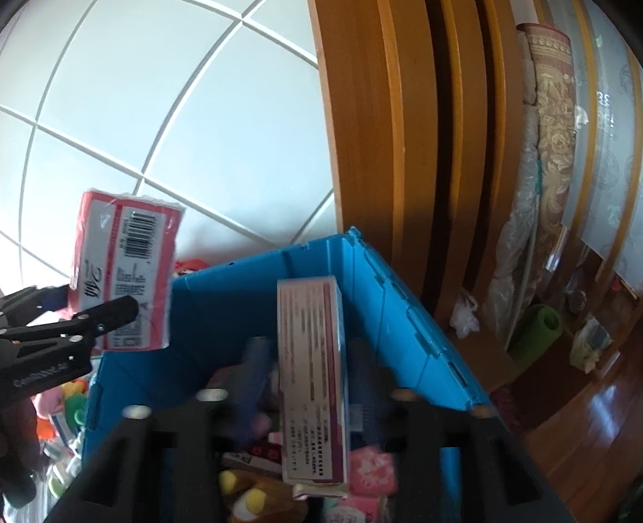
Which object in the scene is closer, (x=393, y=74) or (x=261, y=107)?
(x=393, y=74)

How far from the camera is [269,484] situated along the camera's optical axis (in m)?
0.221

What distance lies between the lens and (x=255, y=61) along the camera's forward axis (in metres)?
0.422

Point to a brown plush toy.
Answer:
(255,509)

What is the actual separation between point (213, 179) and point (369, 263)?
0.414 metres

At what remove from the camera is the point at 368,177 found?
20.14 inches

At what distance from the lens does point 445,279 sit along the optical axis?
0.669 metres

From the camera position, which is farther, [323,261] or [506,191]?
[506,191]

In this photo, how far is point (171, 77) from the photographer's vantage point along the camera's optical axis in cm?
39.2

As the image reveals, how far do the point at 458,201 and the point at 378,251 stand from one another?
0.752 ft

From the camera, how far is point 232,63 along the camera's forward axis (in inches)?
16.24

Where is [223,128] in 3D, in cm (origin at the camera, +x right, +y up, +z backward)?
(-20.8, 29.1, -48.8)

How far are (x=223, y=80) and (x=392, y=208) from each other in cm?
46.5

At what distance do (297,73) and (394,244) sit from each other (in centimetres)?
44.7

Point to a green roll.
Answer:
(534, 330)

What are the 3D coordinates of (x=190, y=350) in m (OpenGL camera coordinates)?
(-0.250, -0.167, -0.437)

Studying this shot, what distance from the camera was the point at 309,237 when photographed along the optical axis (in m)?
0.689

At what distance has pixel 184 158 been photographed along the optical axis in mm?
503

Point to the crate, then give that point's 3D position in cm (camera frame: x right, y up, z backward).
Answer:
(230,317), at (-15.8, -9.6, -42.9)

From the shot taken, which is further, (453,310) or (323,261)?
(453,310)
